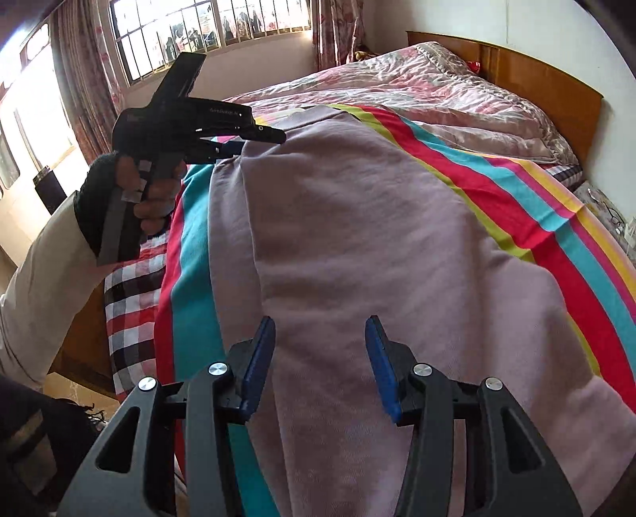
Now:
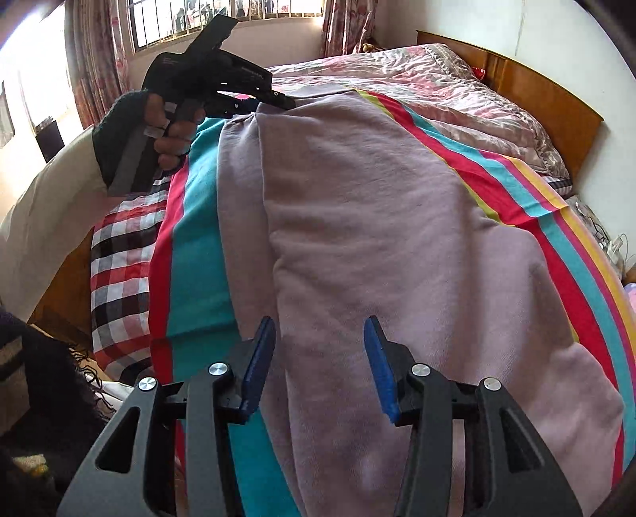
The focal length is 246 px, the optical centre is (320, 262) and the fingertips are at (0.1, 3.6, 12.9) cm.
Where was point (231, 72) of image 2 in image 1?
[204, 117]
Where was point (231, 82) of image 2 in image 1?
[208, 125]
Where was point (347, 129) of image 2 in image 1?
[339, 161]
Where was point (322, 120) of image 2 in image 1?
[312, 154]
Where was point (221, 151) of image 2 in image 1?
[211, 200]
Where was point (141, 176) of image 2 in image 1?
[126, 244]
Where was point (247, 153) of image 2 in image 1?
[236, 202]
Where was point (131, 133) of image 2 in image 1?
[109, 199]
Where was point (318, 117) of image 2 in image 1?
[307, 151]
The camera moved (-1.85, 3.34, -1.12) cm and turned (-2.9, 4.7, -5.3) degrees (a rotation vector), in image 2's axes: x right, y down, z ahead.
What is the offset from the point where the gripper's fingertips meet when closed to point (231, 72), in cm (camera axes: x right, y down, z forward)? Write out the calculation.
Match in image 1: (204, 117)
Lens distortion: too large to triangulate
Estimated depth ≈ 16.3 cm
Right of the camera ≈ -8.1 cm
Down from the camera ≈ -17.4 cm
From the fingertips = (right, down, depth) - fingertips = (-8.1, -17.4, 16.3) - (0.1, 3.6, 12.9) = (-8.2, -21.0, 3.4) cm
Between the fingers? no
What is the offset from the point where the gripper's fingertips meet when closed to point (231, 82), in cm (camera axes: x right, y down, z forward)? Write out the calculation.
Match in image 1: (208, 125)
Lens distortion: too large to triangulate
Estimated depth ≈ 18.0 cm
Right of the camera ≈ -8.6 cm
Down from the camera ≈ -17.6 cm
From the fingertips = (right, down, depth) - fingertips = (-8.6, -17.6, 18.0) - (0.1, 3.6, 12.9) = (-8.7, -21.2, 5.1) cm
Between the fingers? no
